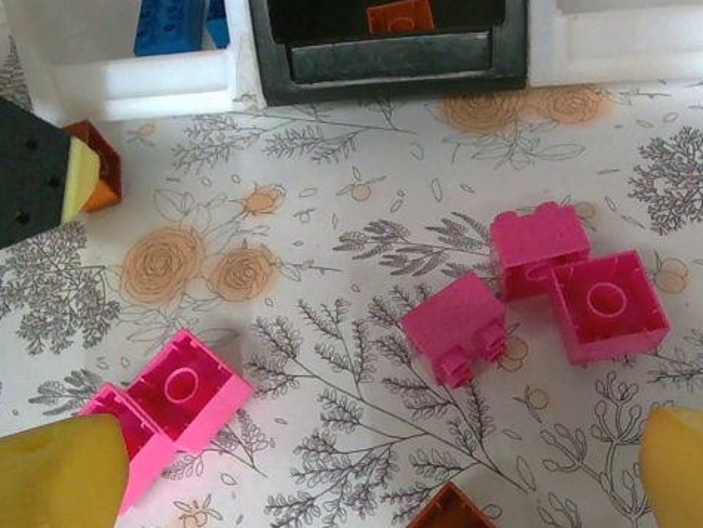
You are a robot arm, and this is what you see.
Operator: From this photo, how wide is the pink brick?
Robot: I'd put it at 1.2 in.
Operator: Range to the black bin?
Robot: 10.2 in or so.
